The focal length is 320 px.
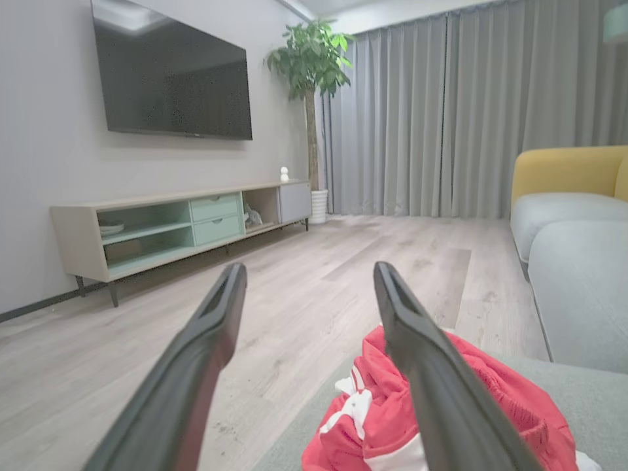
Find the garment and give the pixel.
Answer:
(499, 400)

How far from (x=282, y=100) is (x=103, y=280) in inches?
98.88

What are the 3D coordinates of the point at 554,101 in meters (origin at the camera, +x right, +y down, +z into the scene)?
(2.266, -1.270, 3.012)

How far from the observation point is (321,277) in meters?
1.88

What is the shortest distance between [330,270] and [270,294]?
0.48 metres

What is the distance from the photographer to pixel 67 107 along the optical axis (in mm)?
1643

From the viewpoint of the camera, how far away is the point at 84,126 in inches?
67.85

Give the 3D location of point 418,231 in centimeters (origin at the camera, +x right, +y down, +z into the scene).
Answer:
(95.9, -3.2, 295.4)

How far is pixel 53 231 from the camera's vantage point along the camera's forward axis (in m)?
1.64

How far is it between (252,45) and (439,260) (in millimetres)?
2429

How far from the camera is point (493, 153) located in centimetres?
332.1

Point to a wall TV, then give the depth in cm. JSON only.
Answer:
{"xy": [172, 78], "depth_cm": 206.1}

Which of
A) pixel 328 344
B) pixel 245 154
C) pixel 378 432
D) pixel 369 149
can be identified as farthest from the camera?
pixel 369 149

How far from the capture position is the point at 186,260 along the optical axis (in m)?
2.38

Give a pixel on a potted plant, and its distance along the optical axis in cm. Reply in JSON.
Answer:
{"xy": [309, 65], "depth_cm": 309.0}

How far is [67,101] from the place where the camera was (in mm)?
1641

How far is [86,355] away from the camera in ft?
3.83

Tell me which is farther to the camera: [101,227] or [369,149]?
[369,149]

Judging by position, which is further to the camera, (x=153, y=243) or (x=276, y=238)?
(x=276, y=238)

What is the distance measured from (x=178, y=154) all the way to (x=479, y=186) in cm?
295.8

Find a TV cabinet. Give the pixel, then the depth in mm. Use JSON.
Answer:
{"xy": [178, 223], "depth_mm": 1968}
